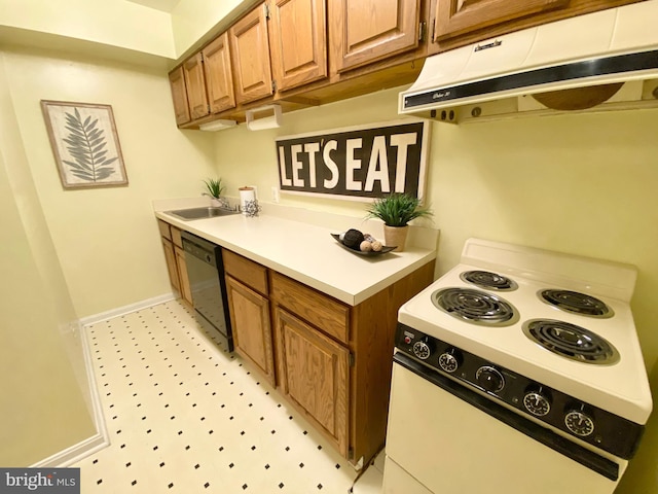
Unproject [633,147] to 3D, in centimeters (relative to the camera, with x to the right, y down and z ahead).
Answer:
(93, -30, 80)

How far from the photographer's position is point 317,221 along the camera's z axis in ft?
5.85

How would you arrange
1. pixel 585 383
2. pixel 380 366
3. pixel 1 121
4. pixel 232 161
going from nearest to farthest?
pixel 585 383 → pixel 380 366 → pixel 1 121 → pixel 232 161

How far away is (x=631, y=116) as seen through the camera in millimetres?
791

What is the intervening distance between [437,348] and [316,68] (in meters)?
1.21

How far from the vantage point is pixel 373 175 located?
1396 mm

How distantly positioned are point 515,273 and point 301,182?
52.4 inches

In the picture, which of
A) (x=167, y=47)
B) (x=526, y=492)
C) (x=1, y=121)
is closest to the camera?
(x=526, y=492)

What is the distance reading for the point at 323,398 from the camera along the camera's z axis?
1140mm

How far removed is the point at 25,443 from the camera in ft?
3.79

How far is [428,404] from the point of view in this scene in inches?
30.2

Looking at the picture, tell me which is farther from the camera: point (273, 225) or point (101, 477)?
point (273, 225)

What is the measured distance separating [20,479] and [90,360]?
2.82 ft

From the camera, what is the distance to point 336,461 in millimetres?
1249

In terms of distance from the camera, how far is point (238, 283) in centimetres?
150

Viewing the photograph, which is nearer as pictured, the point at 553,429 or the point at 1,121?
the point at 553,429

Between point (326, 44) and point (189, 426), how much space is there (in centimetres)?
198

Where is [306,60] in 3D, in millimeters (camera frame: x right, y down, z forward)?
(-100, -840, 1184)

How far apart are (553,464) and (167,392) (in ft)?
6.13

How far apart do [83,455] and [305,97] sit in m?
2.12

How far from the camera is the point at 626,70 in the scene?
506 mm

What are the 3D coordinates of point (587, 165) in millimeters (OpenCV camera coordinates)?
(859, -272, 874)

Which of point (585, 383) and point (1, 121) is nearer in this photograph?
point (585, 383)
